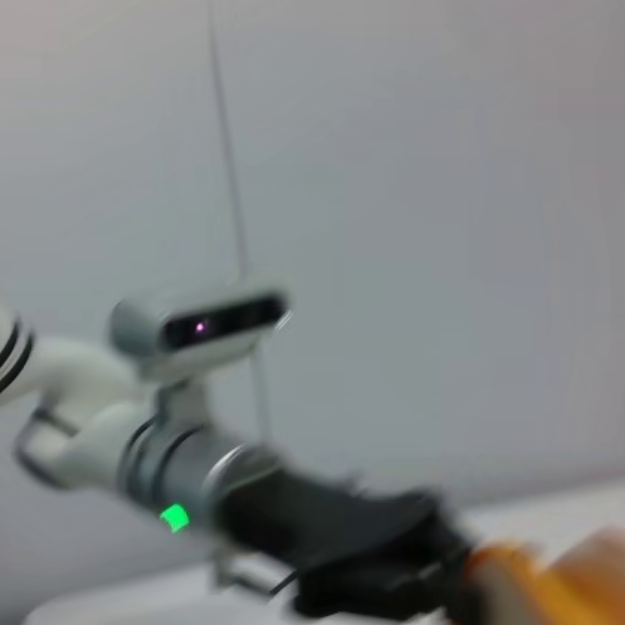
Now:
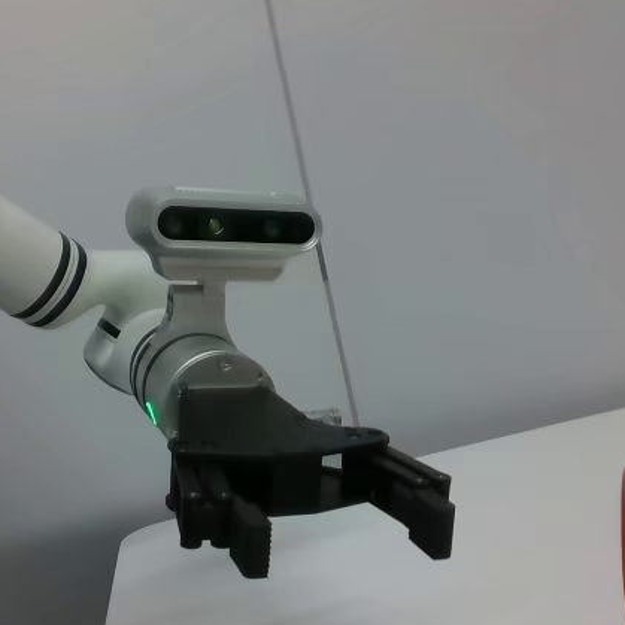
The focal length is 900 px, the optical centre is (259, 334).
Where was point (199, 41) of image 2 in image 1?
[147, 107]
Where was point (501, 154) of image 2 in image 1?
[431, 232]
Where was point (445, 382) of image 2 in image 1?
[370, 447]
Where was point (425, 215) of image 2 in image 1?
[358, 285]
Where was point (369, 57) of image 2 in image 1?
[309, 133]
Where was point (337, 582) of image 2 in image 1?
out of view
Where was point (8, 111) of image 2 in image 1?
out of view
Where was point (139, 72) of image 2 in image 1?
[87, 133]
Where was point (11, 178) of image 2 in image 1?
out of view
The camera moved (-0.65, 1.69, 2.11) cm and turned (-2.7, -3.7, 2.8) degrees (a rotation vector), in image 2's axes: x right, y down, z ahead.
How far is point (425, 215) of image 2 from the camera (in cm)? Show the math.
Same point in image 1: (358, 285)
Lens distortion: small
With the camera's turn undone = (358, 285) rotated by (2.7, 3.7, -2.8) degrees = (414, 235)
Disparity in y = 235 - 215 = 20 px
Pixels from centre = 235 - 334 = -99 px
Depth = (focal length * move down - pixels from centre * move ahead) / disparity = (900 * 1.69 - (-99) * 2.11) / 20 = (1521 - (-208.89)) / 20 = 1729.89 / 20 = 86.5 cm
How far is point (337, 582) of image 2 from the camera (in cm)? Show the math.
Same point in image 1: out of view, so can't triangulate
Depth by eye: about 66.5 cm
